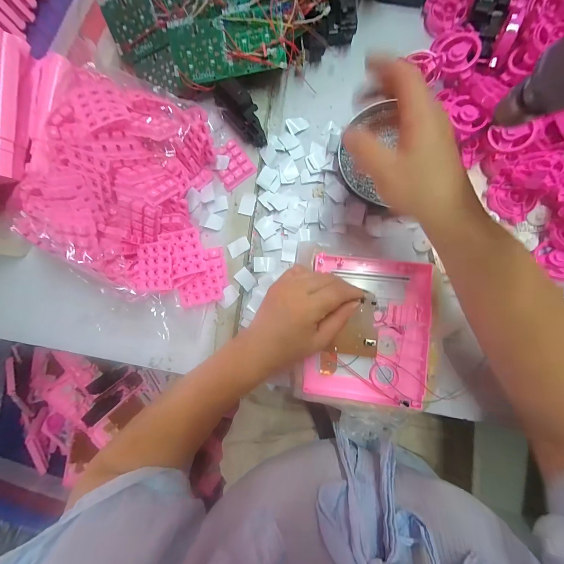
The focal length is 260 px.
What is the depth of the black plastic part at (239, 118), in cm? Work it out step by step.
Edges: (222, 81), (262, 147)
Real size ≈ 10.3 cm
Size in the image = sqrt((262 - 222)^2 + (147 - 81)^2) = 77 px
Depth = focal length * real size / size in the image = 260 * 10.3 / 77 = 34.8 cm
